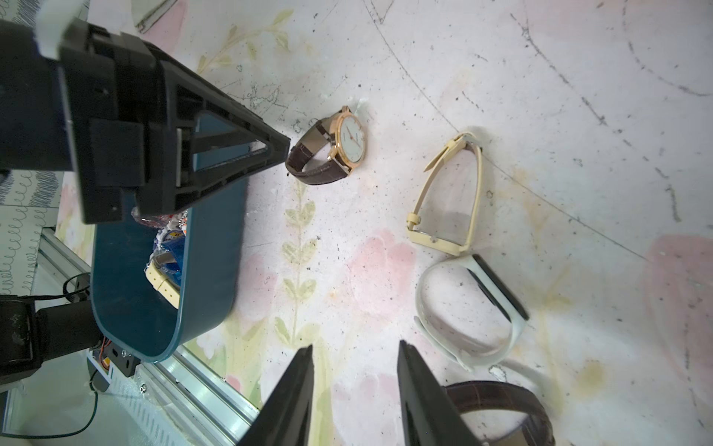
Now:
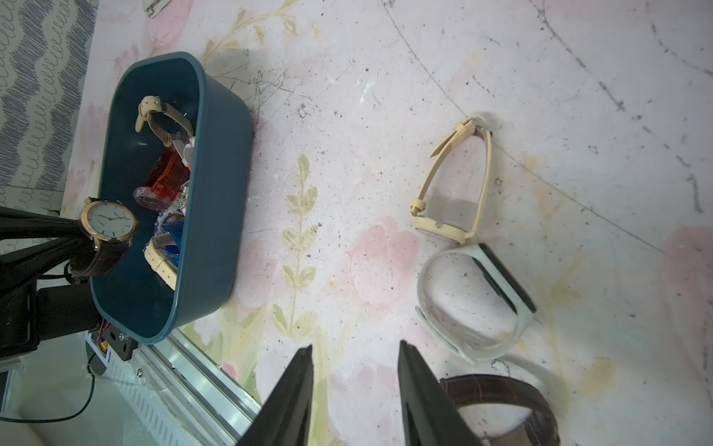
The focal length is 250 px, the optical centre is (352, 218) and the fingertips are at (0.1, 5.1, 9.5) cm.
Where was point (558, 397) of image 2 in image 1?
[552, 399]
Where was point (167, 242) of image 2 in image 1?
[168, 260]
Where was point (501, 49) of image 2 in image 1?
[489, 65]
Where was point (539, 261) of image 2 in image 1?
[530, 270]
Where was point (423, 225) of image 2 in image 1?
[419, 240]
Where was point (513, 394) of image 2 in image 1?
[510, 399]
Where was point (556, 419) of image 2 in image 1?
[551, 421]
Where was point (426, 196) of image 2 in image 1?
[421, 209]
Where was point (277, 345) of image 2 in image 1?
[280, 357]
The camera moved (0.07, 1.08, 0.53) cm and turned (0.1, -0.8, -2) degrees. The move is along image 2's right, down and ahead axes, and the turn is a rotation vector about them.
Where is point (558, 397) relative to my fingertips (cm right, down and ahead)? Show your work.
Match in image 1: (552, 399)
Lens distortion: small
Corrected for the turn = (552, 399) rotated by (-0.1, 0.8, 2) degrees = (551, 409)
Parallax in y = 409 - 397 = 12 px
Pixels from centre = 409 - 218 = 191 px
Depth = (focal length · move down - pixels from centre · move ahead) / parallax = (250 · 1.08 - 191 · 0.53) / 12 = (270 - 101.23) / 12 = 168.77 / 12 = 14.1 cm
Right of the camera ≈ 11.7 cm
Down from the camera ≈ 9.5 cm
From the fingertips = (right, down, depth) - fingertips = (11.7, 9.5, 14.1) - (0.1, 5.1, 9.5) = (11.6, 4.4, 4.6) cm
Between the fingers? no
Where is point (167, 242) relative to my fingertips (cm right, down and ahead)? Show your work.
Match in image 1: (168, 260)
Lens distortion: small, but non-square pixels can throw off triangulation
Depth by eye ≈ 24.7 cm
Right of the camera = (x - centre x) · depth / focal length = (167 - 352) · 24.7 / 250 = -18.3 cm
Down from the camera = (y - centre y) · depth / focal length = (242 - 218) · 24.7 / 250 = 2.4 cm
From the fingertips = (right, down, depth) - fingertips = (-18.3, 2.4, 24.7) - (0.1, 5.1, 9.5) = (-18.4, -2.7, 15.2) cm
Between the fingers? no
